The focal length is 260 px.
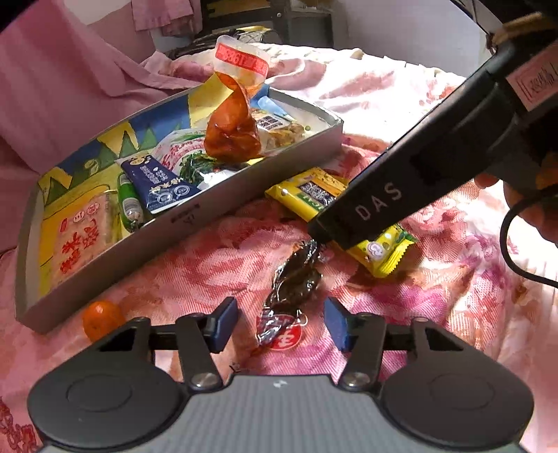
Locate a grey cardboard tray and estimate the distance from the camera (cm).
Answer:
(195, 223), 19.1 cm

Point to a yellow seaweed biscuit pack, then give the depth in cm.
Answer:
[314,199], 18.4 cm

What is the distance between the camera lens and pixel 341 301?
0.508 ft

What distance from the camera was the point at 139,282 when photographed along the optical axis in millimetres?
170

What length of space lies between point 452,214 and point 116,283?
27.9 centimetres

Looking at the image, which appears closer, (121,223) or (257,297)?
(257,297)

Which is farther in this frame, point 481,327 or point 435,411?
point 481,327

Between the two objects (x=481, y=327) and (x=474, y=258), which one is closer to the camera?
(x=481, y=327)

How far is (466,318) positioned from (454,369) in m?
0.106

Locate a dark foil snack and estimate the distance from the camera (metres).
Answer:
(293, 282), 0.146 metres

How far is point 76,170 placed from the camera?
0.270 metres

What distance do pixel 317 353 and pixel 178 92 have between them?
492mm

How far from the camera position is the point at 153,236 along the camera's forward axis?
0.564ft

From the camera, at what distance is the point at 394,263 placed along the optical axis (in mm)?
146

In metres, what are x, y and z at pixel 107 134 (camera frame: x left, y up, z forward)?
(0.250, 0.156, 0.286)

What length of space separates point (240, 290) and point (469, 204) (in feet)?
0.694

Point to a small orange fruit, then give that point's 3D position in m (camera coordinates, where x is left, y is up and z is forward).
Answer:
[103, 315], at (0.113, -0.046, 0.132)

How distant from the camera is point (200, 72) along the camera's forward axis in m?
0.389

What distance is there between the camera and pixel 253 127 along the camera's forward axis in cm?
19.3

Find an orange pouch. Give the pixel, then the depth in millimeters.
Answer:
(230, 136), 192 millimeters

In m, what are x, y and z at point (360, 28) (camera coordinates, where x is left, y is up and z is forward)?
(-0.532, 1.454, 1.243)

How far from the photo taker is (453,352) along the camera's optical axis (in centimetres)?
6.3
